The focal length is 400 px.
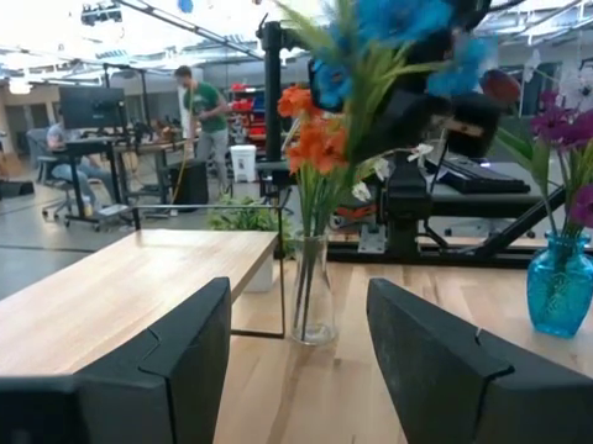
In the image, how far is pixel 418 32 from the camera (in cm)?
33.7

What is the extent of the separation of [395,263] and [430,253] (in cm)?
6.9

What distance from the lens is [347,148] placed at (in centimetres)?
36.6

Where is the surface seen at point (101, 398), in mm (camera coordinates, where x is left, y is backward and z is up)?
(19, -38, -17)

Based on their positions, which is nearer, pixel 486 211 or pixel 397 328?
pixel 397 328

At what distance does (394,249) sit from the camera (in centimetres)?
77.6

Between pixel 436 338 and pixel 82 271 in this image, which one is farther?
pixel 82 271

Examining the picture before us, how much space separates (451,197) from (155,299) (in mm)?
1081

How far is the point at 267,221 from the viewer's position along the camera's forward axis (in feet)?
2.04

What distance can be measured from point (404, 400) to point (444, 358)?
0.067ft

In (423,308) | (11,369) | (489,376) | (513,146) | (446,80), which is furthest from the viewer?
(513,146)

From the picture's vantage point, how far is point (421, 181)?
740 millimetres

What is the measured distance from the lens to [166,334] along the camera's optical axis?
0.07 m

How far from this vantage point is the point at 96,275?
1.200ft

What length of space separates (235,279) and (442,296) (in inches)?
16.43

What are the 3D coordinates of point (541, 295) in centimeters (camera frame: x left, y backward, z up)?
(-31.2, -53.4, -9.4)

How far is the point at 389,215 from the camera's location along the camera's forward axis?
761mm
